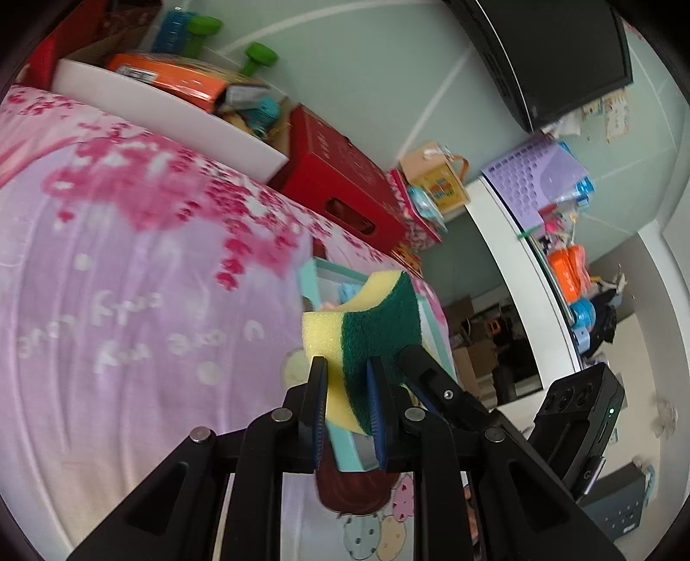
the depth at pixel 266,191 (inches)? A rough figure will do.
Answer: 13 in
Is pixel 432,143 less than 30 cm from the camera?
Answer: No
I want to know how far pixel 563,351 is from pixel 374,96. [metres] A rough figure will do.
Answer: 0.80 m
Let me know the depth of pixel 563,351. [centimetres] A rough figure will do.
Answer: 48 cm
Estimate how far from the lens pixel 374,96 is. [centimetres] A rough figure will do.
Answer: 52 cm
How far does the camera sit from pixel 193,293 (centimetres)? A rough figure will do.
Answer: 20 cm
